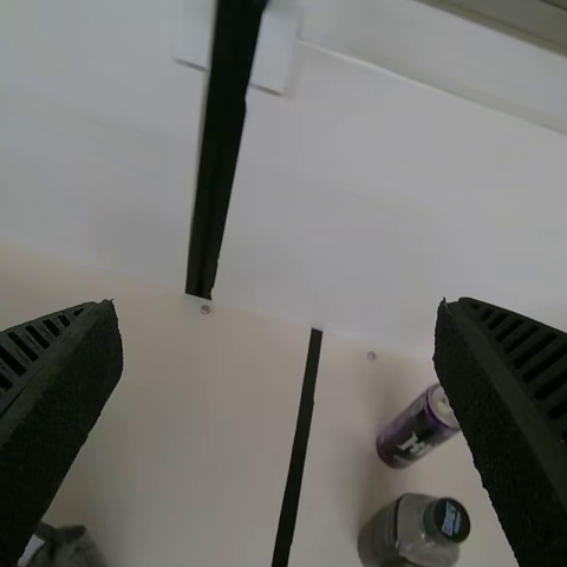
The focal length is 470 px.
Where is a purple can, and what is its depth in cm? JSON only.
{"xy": [415, 428], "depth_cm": 52.8}
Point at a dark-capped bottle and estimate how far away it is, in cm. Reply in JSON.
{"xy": [412, 532], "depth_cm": 43.9}
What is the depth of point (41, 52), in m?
0.43
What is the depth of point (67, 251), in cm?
64.5
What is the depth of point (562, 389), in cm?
7.8
